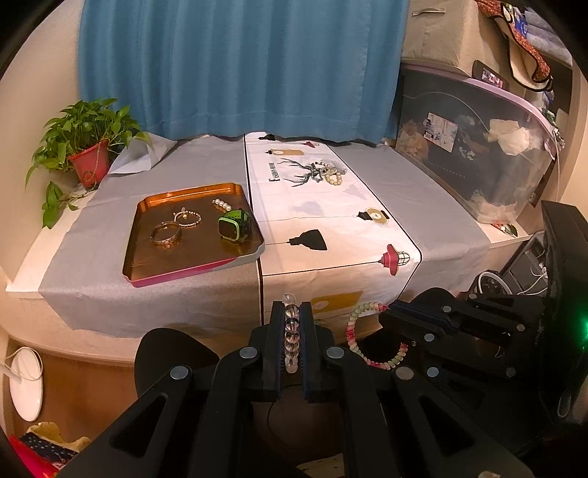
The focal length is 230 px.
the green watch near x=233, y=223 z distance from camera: 36.5 cm
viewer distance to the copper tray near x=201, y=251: 36.7 cm
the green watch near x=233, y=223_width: 5.8 cm
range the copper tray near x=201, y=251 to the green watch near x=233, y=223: 7.6 cm
